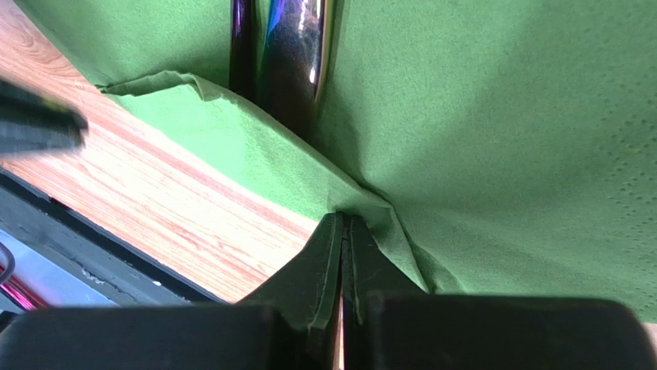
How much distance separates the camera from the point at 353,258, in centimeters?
~10.3cm.

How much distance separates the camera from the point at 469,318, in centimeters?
~3.3cm.

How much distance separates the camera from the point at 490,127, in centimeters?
~9.8cm.

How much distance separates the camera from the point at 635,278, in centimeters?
~10.6cm.

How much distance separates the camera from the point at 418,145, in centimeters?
~11.1cm.

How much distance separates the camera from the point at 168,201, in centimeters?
~22.2cm.

